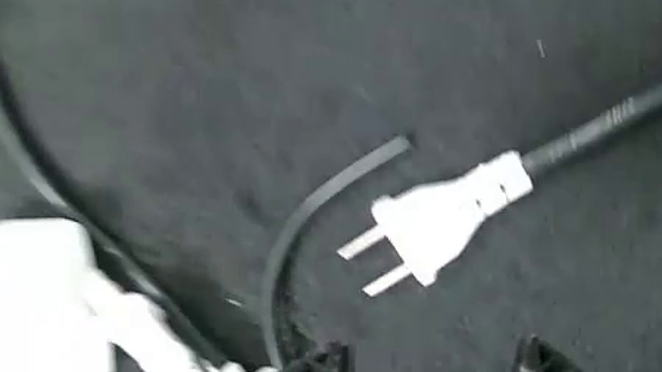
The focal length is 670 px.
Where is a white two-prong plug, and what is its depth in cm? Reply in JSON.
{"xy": [436, 230], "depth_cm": 17.5}
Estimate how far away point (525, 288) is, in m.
0.187
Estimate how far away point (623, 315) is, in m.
0.187
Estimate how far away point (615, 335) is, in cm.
18.9
